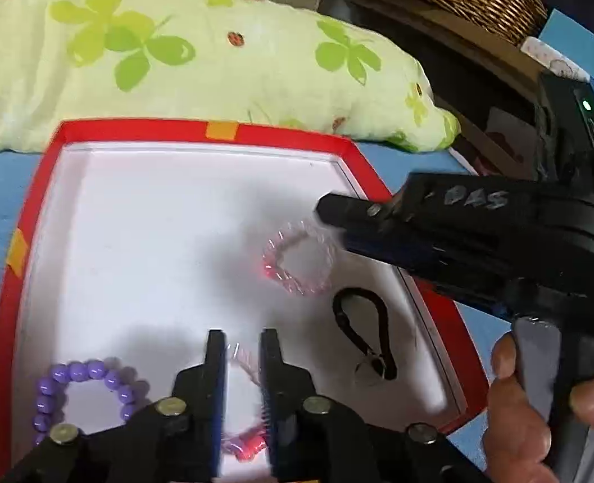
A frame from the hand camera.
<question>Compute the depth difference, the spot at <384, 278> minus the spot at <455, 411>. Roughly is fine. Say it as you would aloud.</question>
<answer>six centimetres</answer>
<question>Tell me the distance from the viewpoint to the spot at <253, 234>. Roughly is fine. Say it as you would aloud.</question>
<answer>twenty-three centimetres</answer>
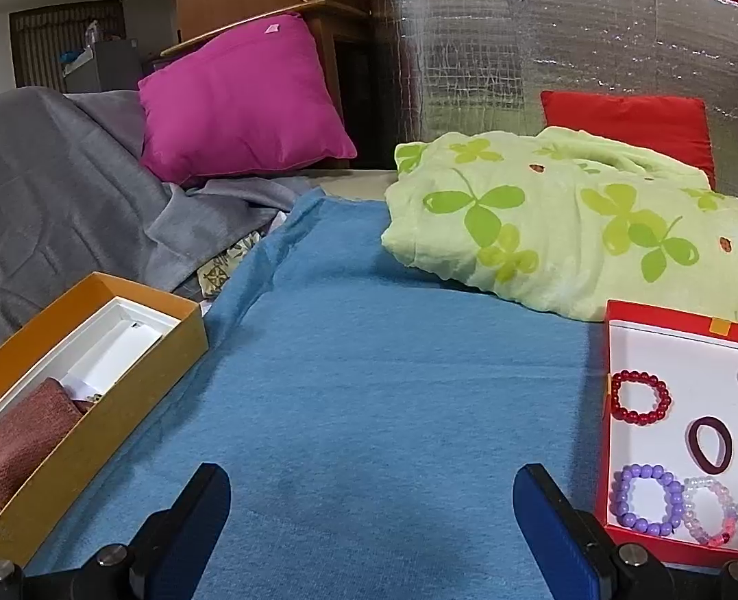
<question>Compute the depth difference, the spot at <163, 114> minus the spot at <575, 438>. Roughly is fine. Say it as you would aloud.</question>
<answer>forty-one centimetres</answer>
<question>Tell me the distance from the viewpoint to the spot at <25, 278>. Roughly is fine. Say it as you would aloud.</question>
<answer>forty-two centimetres</answer>
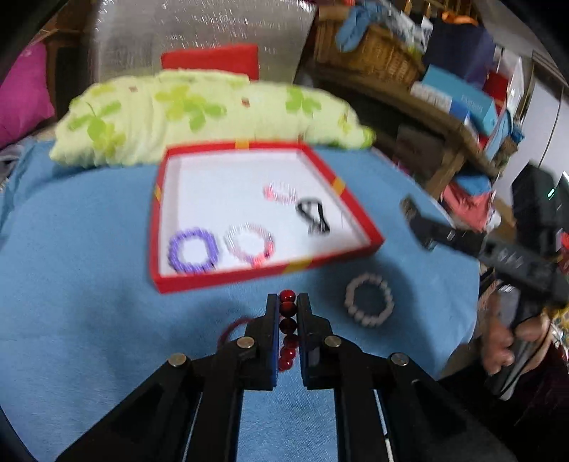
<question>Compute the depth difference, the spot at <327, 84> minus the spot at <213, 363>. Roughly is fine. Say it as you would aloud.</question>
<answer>eighty-six centimetres</answer>
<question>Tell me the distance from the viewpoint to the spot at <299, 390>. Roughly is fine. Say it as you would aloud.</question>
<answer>sixteen centimetres</answer>
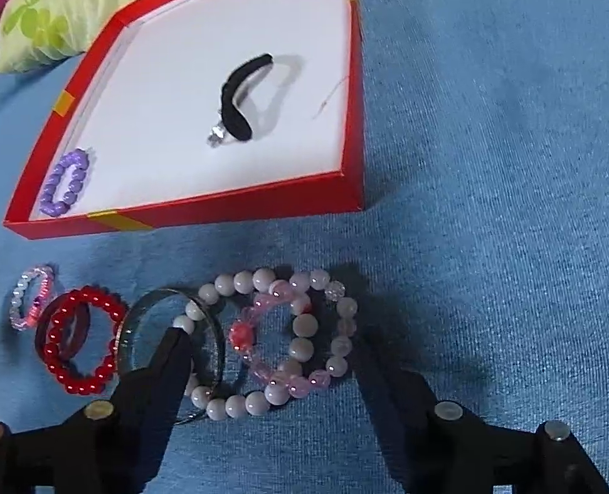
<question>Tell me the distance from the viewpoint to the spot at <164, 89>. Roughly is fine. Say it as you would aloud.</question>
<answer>twenty-five centimetres</answer>
